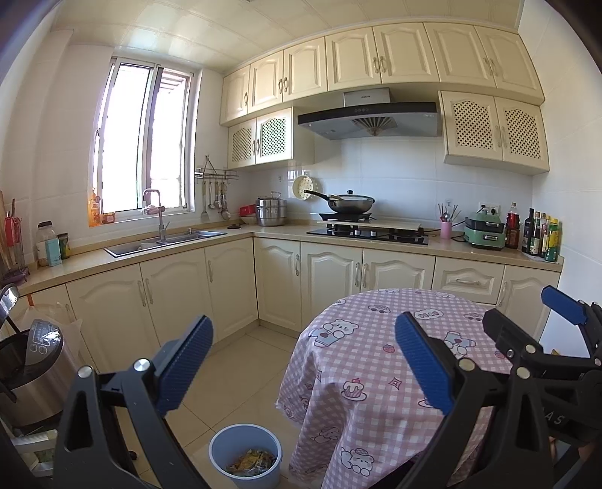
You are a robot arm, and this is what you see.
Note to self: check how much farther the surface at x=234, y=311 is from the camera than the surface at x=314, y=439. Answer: About 3.8 feet.
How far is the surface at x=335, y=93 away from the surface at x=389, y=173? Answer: About 2.4 feet.
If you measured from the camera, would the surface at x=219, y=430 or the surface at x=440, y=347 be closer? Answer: The surface at x=440, y=347.
